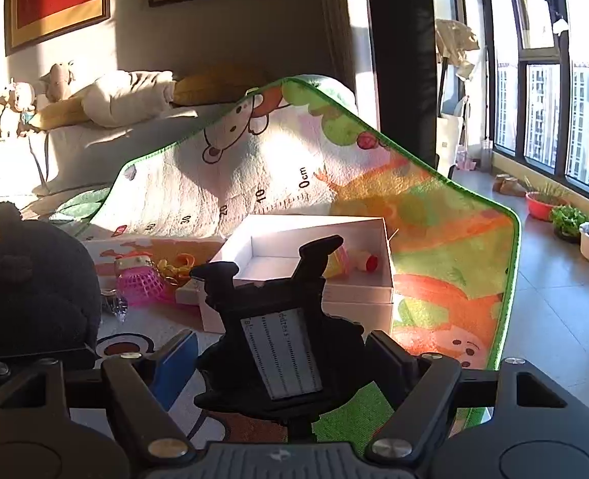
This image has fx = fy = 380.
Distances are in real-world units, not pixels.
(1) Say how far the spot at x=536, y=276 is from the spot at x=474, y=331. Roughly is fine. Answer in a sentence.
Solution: My estimate is 146 cm.
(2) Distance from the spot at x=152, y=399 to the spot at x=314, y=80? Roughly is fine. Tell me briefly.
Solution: Looks like 98 cm.
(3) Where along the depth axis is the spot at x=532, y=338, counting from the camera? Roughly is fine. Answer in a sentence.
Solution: The depth is 112 cm.
